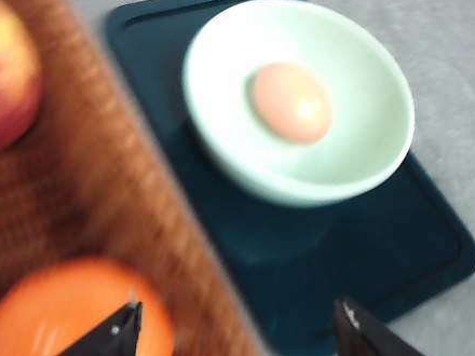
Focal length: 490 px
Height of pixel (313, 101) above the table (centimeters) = 2.1
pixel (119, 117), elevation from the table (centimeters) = 6.4
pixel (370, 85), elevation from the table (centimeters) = 3.8
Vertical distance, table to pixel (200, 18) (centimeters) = 0.0
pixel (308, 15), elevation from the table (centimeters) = 5.2
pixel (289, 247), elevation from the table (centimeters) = 0.0
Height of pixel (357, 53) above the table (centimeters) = 4.6
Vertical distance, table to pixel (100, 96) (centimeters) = 6.3
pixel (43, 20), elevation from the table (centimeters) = 5.6
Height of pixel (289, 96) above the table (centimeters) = 1.9
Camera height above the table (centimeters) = 27.3
